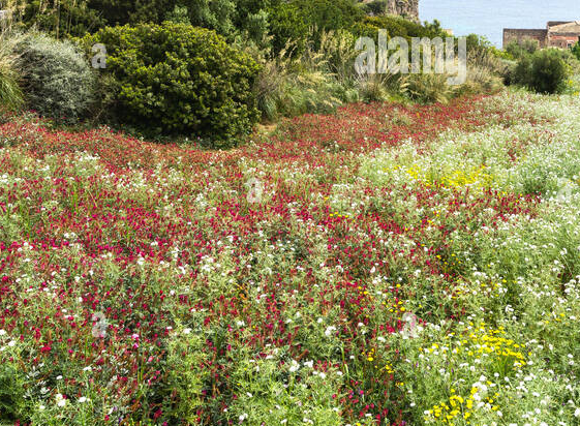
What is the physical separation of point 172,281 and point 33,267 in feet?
3.00

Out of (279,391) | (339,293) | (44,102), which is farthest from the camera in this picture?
(44,102)

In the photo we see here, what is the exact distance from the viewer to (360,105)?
41.3 ft

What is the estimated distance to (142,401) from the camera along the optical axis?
3.55 meters

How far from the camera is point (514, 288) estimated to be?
4920 millimetres

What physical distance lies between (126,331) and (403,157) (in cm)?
544

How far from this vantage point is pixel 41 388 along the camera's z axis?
3.54 metres

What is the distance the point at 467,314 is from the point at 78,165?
182 inches

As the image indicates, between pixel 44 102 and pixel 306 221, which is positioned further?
pixel 44 102

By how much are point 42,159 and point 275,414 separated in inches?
194

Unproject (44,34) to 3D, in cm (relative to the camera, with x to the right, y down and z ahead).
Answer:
(-389, -298, 976)

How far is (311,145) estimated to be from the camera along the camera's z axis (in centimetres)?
944

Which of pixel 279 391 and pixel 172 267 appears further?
pixel 172 267

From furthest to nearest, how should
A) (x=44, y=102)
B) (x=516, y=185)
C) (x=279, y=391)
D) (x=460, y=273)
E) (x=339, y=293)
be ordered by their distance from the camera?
(x=44, y=102) → (x=516, y=185) → (x=460, y=273) → (x=339, y=293) → (x=279, y=391)

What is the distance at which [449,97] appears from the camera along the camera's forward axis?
49.1 feet

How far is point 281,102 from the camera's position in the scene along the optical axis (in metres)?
11.2

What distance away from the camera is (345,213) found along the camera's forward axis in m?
6.15

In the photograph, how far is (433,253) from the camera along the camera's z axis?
5.39 meters

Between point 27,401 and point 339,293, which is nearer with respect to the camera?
point 27,401

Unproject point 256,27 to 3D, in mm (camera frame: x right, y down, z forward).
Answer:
(-705, -4074, 12133)

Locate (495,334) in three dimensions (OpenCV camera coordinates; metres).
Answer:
(1.54, 0.90, 4.17)

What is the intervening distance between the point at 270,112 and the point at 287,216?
17.1ft

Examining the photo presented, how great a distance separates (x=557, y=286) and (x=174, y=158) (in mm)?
5157
